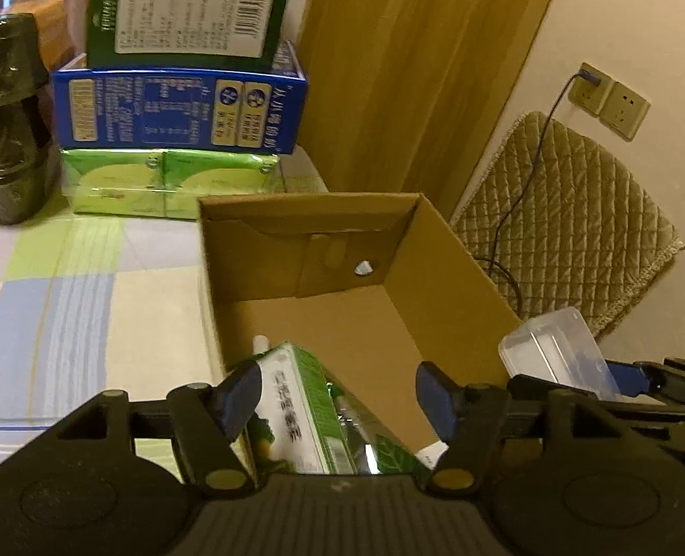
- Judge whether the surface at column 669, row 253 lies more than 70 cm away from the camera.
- no
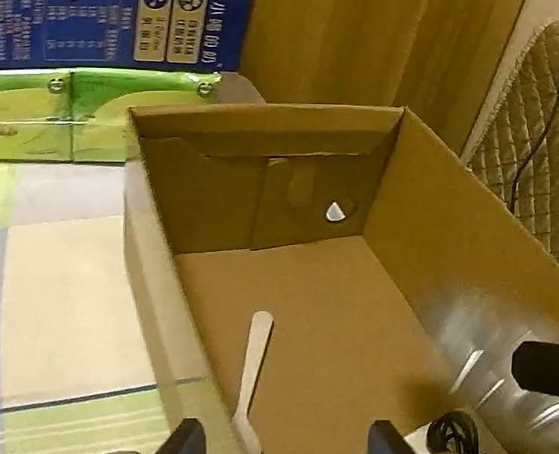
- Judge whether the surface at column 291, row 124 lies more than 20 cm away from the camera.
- yes
